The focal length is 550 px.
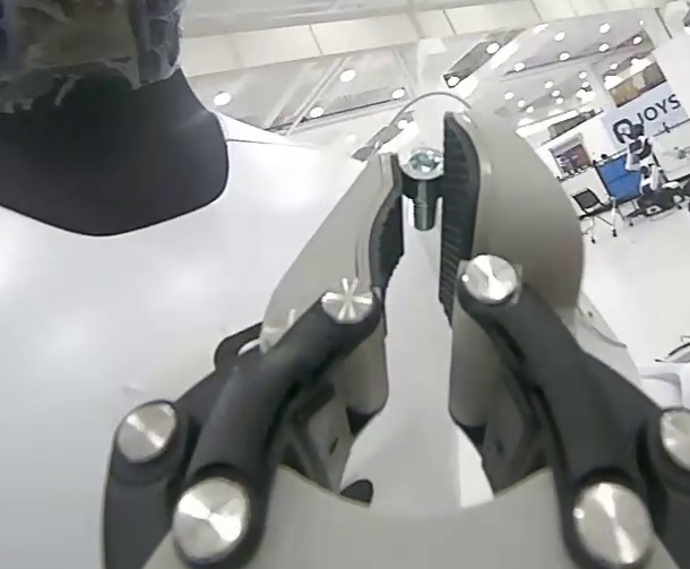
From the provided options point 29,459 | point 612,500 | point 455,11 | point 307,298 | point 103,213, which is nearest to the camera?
point 612,500

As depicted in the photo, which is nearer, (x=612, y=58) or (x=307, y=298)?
(x=307, y=298)

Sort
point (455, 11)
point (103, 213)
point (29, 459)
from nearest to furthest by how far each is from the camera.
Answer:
point (29, 459)
point (103, 213)
point (455, 11)

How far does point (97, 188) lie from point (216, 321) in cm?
8.6

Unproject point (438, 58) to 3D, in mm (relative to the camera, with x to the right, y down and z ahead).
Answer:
(1156, -2669, 5957)

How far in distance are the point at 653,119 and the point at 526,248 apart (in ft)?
22.18

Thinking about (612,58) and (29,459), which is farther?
(612,58)

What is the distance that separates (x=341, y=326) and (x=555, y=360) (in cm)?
3.2

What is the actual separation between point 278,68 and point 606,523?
570.3cm

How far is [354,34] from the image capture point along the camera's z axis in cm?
517.6

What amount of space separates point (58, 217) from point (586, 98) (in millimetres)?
7132

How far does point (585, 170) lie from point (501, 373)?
6587mm

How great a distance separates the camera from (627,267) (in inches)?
174.41

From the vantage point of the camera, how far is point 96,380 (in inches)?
8.52

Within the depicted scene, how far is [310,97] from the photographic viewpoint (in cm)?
588.4

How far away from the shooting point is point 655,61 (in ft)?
18.63

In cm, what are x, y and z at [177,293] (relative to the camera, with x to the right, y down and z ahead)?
(-6.7, 0.2, 23.6)

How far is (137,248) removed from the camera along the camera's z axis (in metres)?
0.24

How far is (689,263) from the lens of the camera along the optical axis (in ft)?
12.49

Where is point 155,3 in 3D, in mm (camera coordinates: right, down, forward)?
(-97, -142, 260)

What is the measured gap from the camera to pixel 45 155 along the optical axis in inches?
10.07

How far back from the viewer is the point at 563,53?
242.08 inches

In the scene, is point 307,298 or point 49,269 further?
point 49,269
